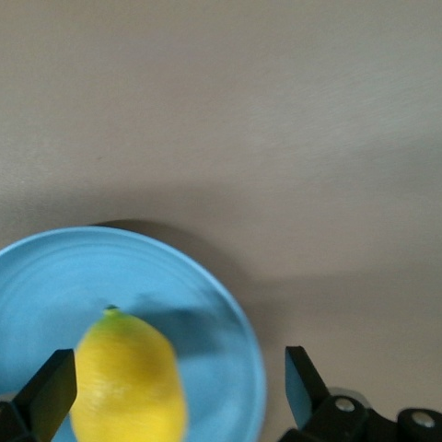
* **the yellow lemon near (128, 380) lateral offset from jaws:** Left: 1 in
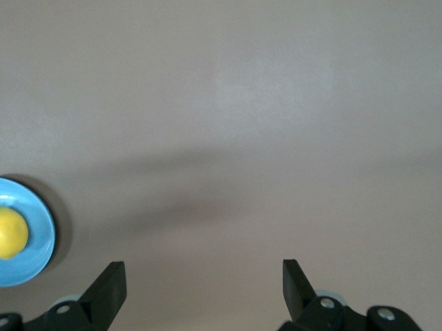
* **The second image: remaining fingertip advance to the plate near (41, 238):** 12 in
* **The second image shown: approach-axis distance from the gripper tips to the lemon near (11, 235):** 10 in
